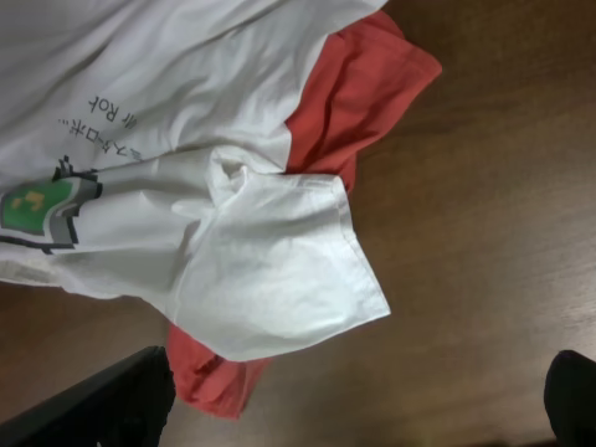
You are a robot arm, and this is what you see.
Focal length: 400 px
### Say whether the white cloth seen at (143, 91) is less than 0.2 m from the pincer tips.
no

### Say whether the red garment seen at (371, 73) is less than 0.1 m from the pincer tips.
no

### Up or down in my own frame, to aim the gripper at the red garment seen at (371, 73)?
up

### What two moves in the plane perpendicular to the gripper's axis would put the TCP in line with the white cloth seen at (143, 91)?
left: 0.196 m, then up: 0.029 m

